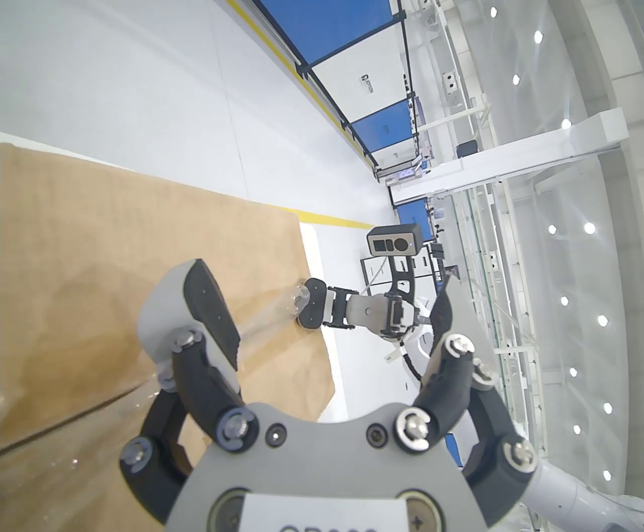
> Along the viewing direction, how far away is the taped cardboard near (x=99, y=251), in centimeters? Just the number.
11.7
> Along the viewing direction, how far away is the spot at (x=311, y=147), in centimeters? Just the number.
236.2
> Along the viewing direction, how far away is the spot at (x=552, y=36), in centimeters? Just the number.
340.2
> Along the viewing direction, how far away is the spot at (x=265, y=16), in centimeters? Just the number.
178.9
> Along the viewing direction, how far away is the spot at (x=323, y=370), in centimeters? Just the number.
30.3
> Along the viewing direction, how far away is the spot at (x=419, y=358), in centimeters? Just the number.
34.3
